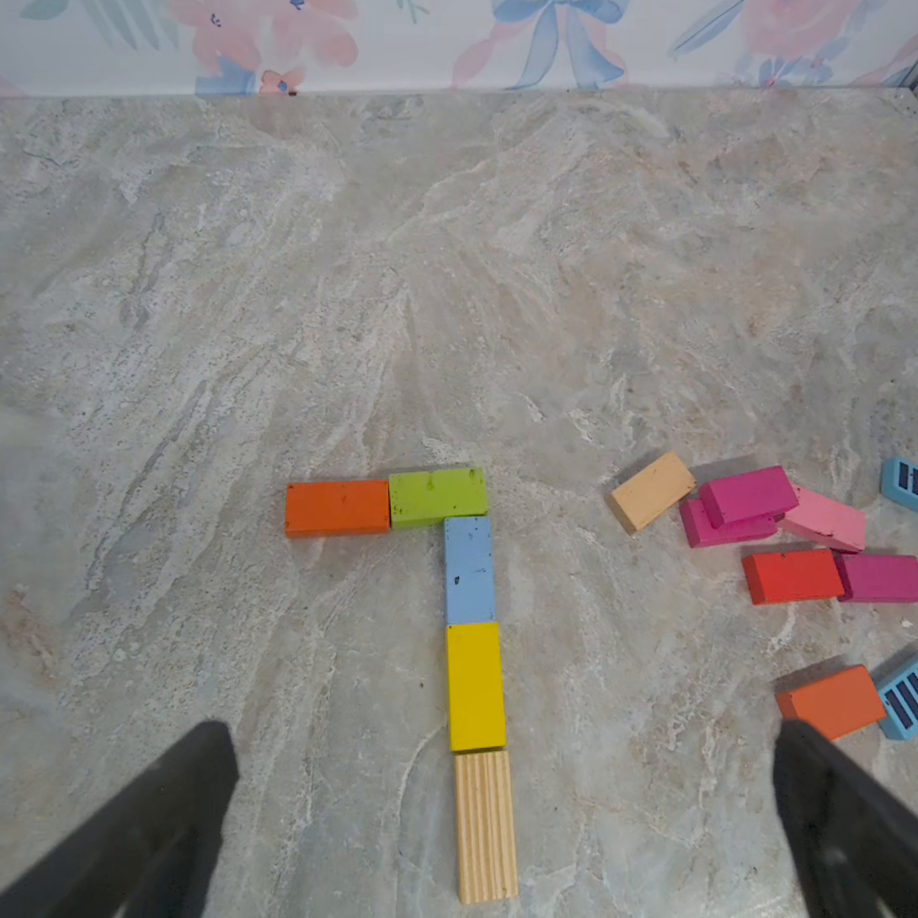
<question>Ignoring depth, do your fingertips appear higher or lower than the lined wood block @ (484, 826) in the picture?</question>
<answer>In the picture, the fingertips appear higher than the lined wood block @ (484, 826).</answer>
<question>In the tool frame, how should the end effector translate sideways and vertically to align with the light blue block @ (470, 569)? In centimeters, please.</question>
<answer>You'd move 2.1cm left and 14.1cm down.</answer>
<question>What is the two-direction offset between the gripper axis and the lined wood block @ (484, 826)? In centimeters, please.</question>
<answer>Shift 1.1cm left and 21.5cm down.</answer>
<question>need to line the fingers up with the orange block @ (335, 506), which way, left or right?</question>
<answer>Pretty sure it's left.</answer>
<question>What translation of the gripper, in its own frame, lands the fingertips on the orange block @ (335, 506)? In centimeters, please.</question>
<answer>The fingertips will meet the orange block @ (335, 506) after a gripper-frame move of 10.4cm left, 11.1cm down and 22.4cm forward.</answer>
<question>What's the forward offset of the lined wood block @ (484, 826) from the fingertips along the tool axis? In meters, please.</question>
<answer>About 0.108m.</answer>
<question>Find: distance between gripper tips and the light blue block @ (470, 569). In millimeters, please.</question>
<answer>That's about 250mm.</answer>
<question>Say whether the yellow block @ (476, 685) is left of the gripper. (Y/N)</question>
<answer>Y</answer>
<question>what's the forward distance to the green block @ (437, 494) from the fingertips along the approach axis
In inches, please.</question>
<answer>About 9.4in, forward only.</answer>
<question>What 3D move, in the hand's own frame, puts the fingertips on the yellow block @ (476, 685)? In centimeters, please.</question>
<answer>The gripper should go 1.6cm left, 17.7cm down and 15.7cm forward.</answer>
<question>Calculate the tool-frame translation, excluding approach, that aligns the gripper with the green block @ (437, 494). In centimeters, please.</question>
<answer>The alignment correction needed for the green block @ (437, 494) in the gripper frame is 4.3cm left and 11.2cm down.</answer>
